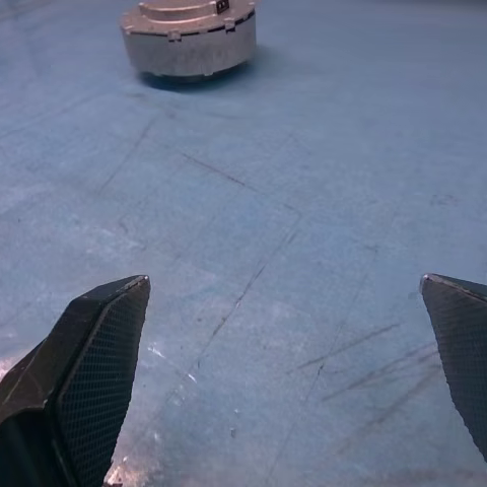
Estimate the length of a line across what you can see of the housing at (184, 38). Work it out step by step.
Physical size ~ 9.3 cm
Edges: (123, 38), (256, 38)
Apparent size = 256 - 123 = 133 px
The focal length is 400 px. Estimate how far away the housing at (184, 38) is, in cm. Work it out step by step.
Depth = focal length * physical size / apparent size = 400 * 9.3 / 133 = 28.0 cm
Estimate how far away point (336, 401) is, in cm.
12.0
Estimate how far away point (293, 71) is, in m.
0.300
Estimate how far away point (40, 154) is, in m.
0.233
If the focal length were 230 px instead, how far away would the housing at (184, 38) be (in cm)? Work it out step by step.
Depth = focal length * physical size / apparent size = 230 * 9.3 / 133 = 16.1 cm
